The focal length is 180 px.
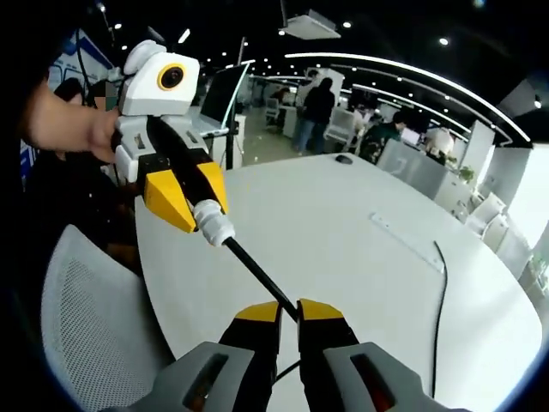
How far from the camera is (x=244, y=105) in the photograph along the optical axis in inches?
185.26

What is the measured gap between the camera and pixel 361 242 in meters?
0.42

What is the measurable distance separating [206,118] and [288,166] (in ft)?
1.31

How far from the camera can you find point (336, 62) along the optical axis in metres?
3.85

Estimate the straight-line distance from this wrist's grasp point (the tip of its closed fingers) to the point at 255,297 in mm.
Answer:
171

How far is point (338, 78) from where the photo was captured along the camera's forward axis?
4.18 meters

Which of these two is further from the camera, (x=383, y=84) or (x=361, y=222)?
(x=383, y=84)

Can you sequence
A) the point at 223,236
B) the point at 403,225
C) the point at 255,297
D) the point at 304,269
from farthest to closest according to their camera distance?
the point at 403,225 > the point at 304,269 > the point at 255,297 > the point at 223,236

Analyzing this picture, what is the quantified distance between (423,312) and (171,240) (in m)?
0.56

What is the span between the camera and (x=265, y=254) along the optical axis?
35.1 cm

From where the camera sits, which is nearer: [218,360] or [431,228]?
[218,360]

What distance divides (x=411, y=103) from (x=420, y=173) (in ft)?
16.45

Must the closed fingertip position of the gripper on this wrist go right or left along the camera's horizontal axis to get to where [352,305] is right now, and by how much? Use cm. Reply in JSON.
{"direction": "right", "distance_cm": 12.0}

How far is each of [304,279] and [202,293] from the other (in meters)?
0.18

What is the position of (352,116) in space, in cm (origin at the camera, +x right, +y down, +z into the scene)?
(109.0, -152.2, 240.1)

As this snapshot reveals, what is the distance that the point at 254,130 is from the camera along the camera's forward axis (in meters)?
4.13

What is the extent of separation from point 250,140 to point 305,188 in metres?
3.42

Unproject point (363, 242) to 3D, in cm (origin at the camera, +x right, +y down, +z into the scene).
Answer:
(20.0, 7.2, 42.0)

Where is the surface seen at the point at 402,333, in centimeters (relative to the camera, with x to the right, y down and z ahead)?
(22.1, 22.1, 22.5)

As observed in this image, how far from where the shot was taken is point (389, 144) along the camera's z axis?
3.104 ft

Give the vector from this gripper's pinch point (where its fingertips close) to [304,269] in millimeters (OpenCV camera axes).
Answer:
(36, 44, 209)

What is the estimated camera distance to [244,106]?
471.1 centimetres

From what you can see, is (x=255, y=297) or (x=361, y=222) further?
(x=361, y=222)

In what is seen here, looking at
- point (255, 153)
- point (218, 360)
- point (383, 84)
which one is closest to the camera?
point (218, 360)

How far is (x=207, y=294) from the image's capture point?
257 millimetres

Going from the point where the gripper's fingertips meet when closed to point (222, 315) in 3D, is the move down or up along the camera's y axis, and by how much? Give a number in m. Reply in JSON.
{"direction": "down", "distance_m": 0.093}

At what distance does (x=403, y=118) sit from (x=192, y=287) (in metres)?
2.90
